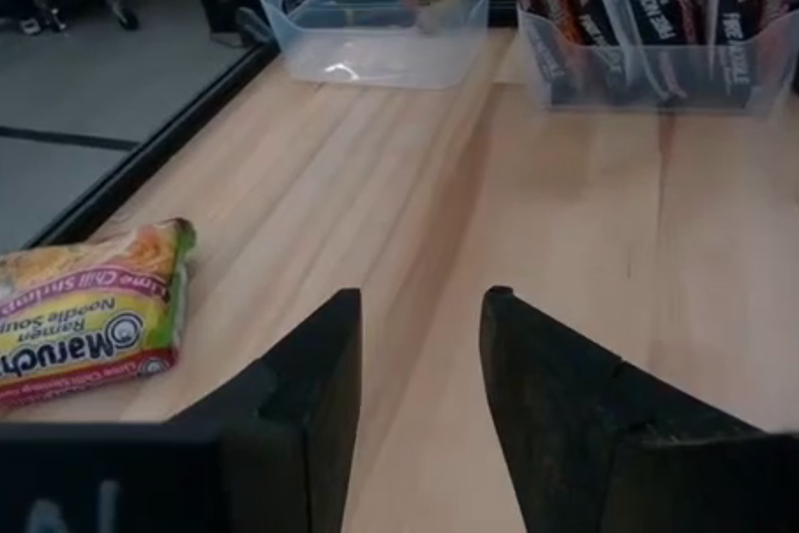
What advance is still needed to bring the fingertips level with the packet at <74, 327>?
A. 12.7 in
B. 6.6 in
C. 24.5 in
B. 6.6 in

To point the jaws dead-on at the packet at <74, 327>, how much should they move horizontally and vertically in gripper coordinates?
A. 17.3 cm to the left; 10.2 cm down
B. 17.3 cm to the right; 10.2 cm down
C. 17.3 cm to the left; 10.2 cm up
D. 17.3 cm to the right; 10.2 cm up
A. 17.3 cm to the left; 10.2 cm down

